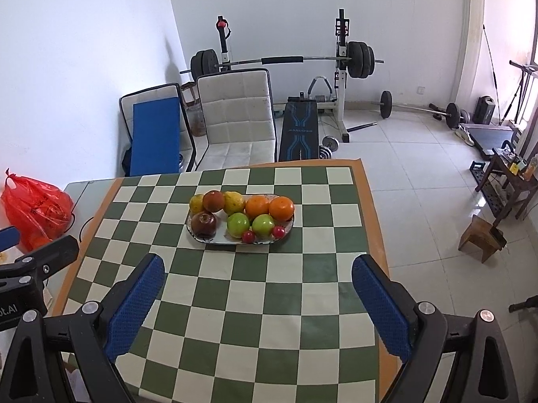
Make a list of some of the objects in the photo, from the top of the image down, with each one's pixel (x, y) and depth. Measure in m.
barbell: [361, 61], 1.618 m
white cushioned chair: [237, 105], 1.295 m
barbell: [453, 115], 1.940 m
black weight bench: [299, 141], 1.818 m
blue board: [155, 146], 1.248 m
white cushioned chair: [188, 150], 1.445 m
dark red apple: [213, 201], 0.578 m
yellow pear: [234, 202], 0.613 m
yellow pear: [195, 204], 0.617 m
orange fruit: [256, 205], 0.604 m
orange fruit: [281, 208], 0.580 m
green apple: [238, 223], 0.575 m
dark red apple: [203, 224], 0.578 m
green apple: [263, 225], 0.562 m
small red fruit: [278, 232], 0.550 m
small red fruit: [248, 237], 0.555 m
white oval plate: [221, 237], 0.605 m

